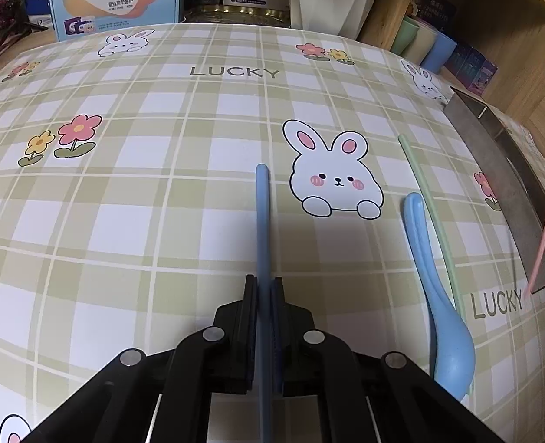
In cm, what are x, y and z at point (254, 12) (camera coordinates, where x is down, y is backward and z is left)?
(-46.6, -46.1, 3.4)

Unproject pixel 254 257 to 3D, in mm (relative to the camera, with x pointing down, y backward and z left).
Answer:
(19, -142, 10)

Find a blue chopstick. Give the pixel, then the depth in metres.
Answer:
(262,214), 0.156 metres

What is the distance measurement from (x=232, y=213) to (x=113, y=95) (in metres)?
0.173

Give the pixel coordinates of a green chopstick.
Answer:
[425,191]

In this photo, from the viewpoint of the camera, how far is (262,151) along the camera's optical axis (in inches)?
7.28

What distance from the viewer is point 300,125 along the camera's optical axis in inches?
8.25

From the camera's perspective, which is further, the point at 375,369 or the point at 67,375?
the point at 67,375

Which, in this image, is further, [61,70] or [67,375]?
[61,70]

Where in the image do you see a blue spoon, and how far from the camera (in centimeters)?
[445, 317], 13.1 centimeters

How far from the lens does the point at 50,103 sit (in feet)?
0.595

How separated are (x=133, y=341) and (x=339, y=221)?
0.136 metres

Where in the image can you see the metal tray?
(494,171)

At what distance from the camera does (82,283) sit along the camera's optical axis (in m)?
0.114

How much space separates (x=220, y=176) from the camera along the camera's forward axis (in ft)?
0.547

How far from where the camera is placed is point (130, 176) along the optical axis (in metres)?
0.154

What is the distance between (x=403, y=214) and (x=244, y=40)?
11.71 inches

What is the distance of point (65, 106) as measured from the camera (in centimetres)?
18.1

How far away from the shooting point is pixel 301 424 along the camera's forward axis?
0.100 metres

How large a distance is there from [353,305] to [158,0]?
0.532 m

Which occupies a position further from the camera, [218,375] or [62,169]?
[62,169]
